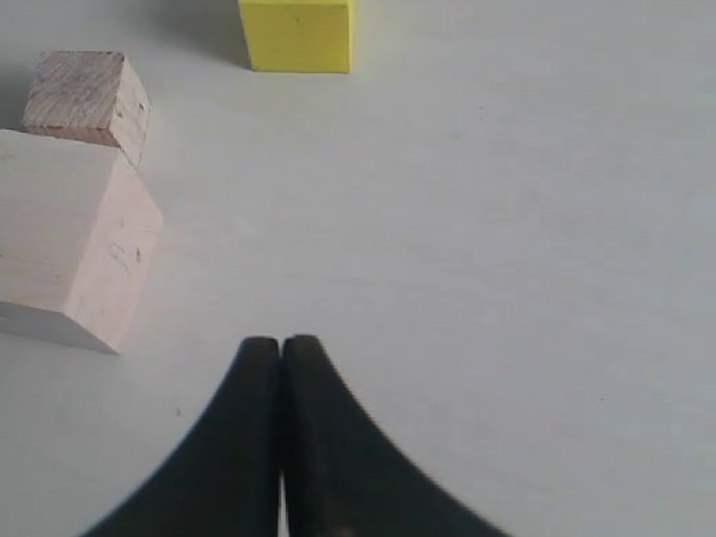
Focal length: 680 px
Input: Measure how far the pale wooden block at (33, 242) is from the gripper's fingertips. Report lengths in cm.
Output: 20.7
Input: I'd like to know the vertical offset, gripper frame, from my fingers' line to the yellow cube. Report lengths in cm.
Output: 4.5 up
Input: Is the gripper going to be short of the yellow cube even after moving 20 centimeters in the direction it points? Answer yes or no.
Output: Yes.
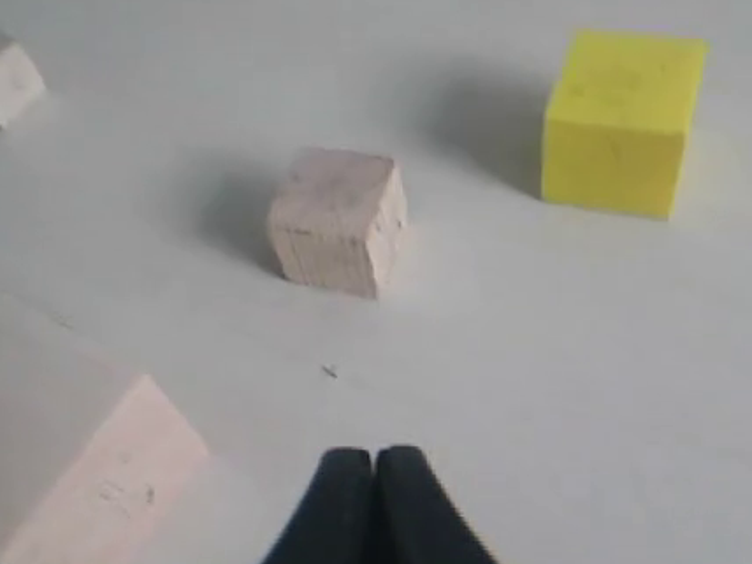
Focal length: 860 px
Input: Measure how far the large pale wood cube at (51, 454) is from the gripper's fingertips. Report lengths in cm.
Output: 21.8
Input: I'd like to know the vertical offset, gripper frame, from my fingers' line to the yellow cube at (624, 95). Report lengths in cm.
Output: 1.2 up
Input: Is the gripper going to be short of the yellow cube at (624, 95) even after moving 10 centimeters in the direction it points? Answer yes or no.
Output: Yes.
